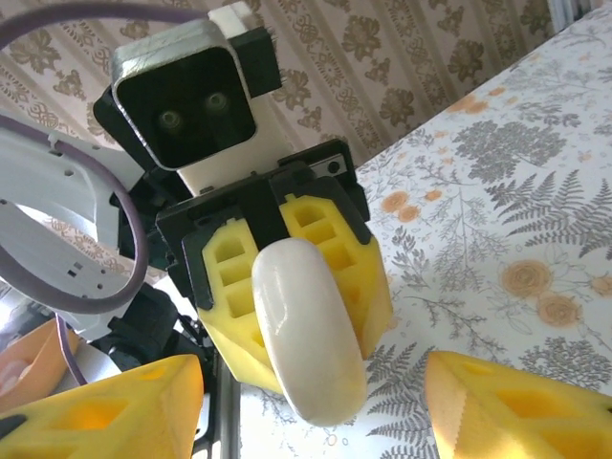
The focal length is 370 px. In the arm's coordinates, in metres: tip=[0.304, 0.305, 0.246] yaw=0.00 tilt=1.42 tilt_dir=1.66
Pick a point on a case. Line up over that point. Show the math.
Case: pixel (312, 335)
Where the gripper would land: (313, 371)
Error right in the picture ≈ 0.006 m
Error up in the picture ≈ 0.001 m
Picture right, in the arm's axes = (cos(yaw), sin(yaw)) = (cos(0.00), sin(0.00)) = (1.000, 0.000)
Picture up, in the arm's axes = (-sin(yaw), cos(yaw)) = (0.000, 1.000)
Move = error right × picture right + error up × picture up = 0.006 × (1.000, 0.000) + 0.001 × (0.000, 1.000) = (0.006, 0.001) m
New position = tip + move = (0.304, 0.305) + (0.006, 0.001) = (0.310, 0.306) m
Length of the move = √(0.006² + 0.001²) = 0.006 m
Already lined up (within 0.02 m)? 0.006 < 0.02, so yes
